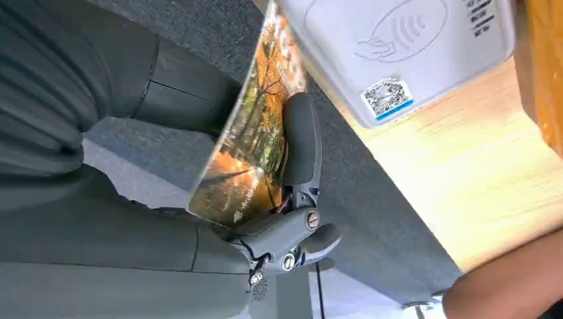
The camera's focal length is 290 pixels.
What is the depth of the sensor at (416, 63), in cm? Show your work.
Real size ≈ 9.6 cm
Edge pixels: (307, 63), (498, 63)
Apparent size = 498 − 307 = 191 px
Depth = focal length × real size ÷ apparent size = 290 × 9.6 ÷ 191 = 14.6 cm
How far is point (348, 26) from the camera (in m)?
0.126
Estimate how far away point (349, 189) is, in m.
1.583
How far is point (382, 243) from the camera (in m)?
2.132
